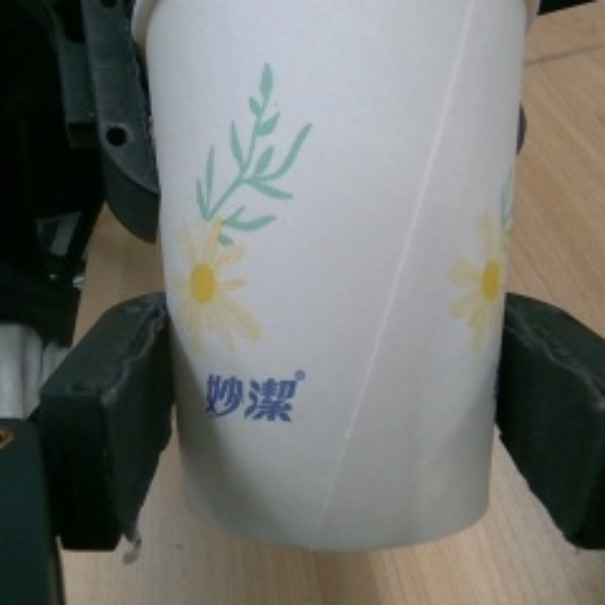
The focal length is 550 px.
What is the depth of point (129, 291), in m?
0.332
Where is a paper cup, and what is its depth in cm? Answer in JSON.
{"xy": [334, 109], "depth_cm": 6.6}
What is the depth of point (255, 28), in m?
0.066
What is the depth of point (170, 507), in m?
0.234
